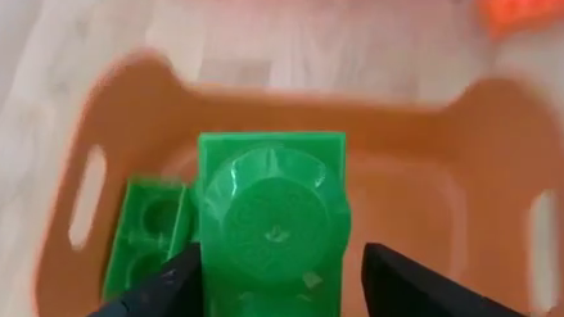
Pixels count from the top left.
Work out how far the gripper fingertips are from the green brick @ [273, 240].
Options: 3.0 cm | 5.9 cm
3.0 cm
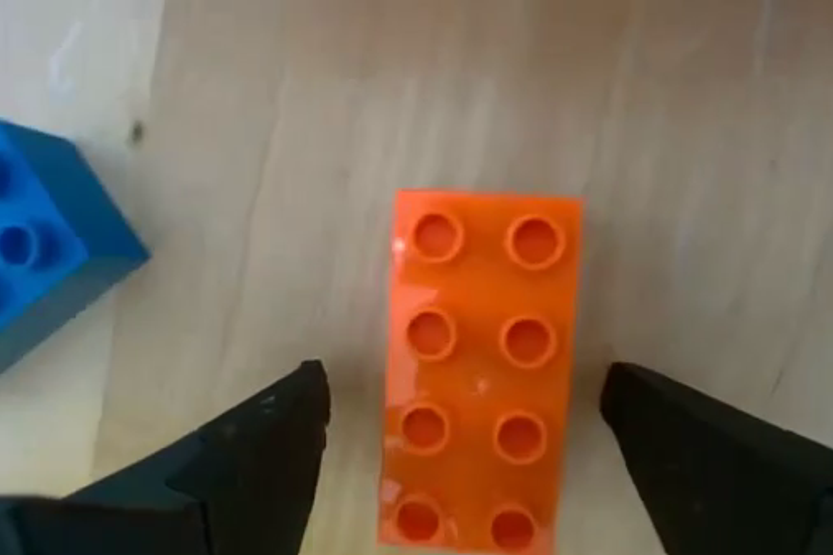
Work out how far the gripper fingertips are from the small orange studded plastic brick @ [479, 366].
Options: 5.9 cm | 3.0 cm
3.0 cm
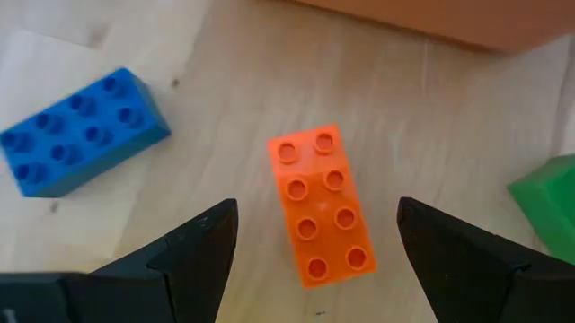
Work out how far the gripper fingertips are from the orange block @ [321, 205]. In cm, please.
0.8 cm
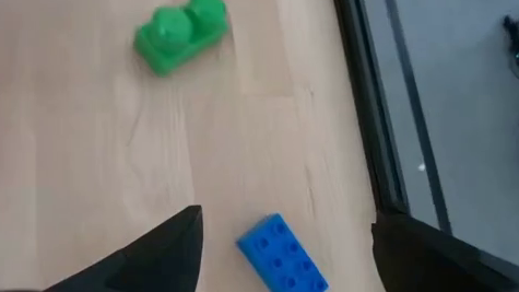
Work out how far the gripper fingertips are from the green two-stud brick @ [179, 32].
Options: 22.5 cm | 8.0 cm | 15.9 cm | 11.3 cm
15.9 cm
